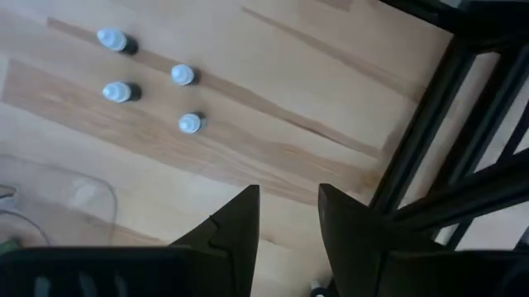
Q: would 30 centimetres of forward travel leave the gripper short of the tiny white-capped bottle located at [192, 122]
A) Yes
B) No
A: B
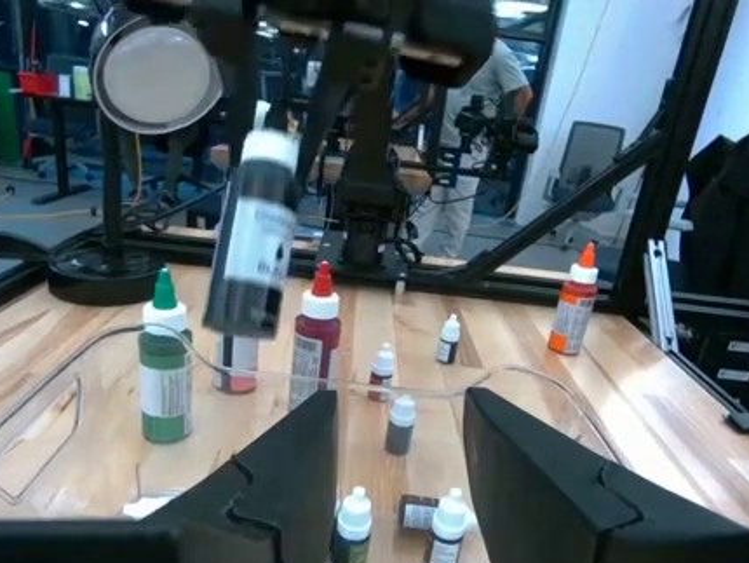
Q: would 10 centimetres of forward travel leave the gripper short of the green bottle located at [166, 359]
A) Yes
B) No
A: A
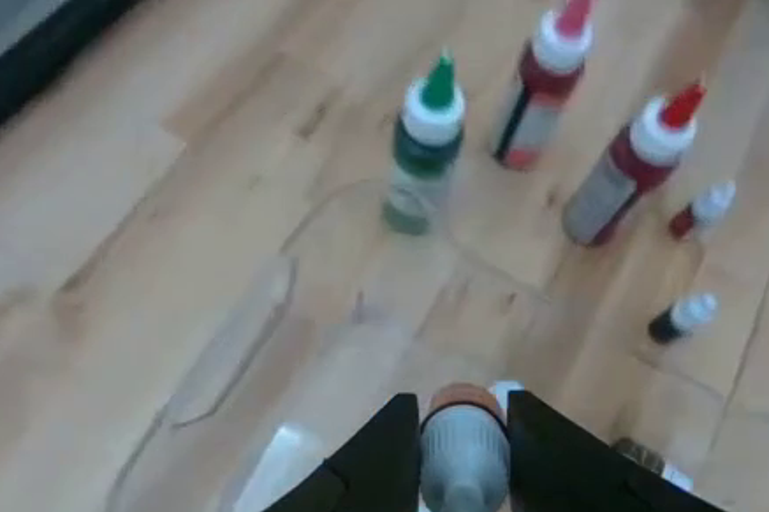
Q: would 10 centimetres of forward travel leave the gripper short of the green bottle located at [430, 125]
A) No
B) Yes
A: B
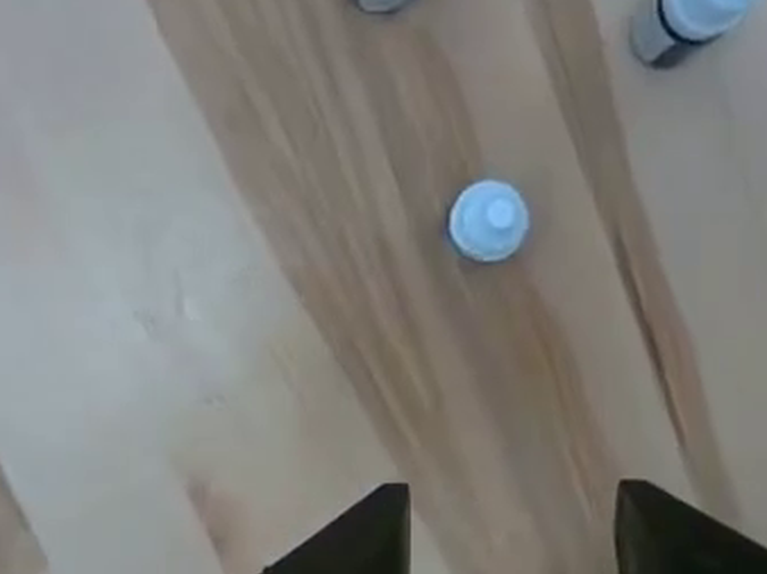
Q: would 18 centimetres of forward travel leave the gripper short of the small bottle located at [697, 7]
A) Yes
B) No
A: B
